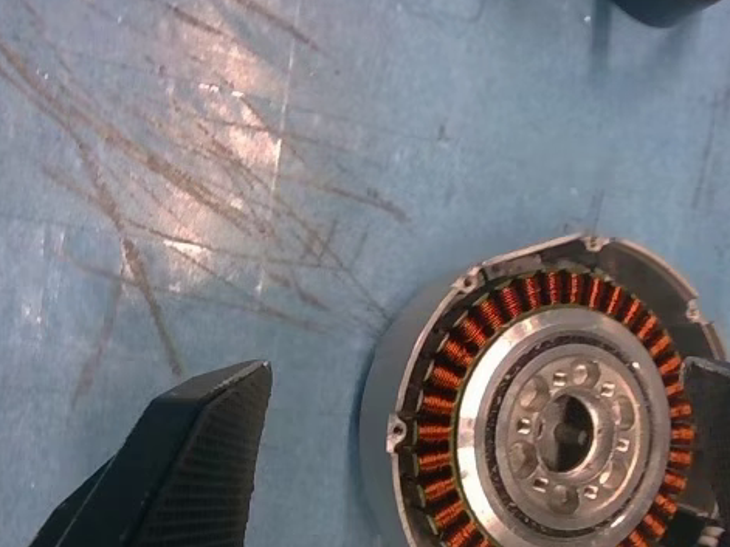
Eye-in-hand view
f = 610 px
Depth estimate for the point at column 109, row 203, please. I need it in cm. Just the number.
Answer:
14.3
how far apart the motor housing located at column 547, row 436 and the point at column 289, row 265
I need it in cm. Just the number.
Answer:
7.6
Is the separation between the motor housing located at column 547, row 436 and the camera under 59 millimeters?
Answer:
no
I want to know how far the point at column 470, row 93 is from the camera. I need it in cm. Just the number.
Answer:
18.1
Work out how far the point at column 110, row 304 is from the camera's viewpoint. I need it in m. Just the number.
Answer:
0.141
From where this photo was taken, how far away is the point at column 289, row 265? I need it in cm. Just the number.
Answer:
15.6
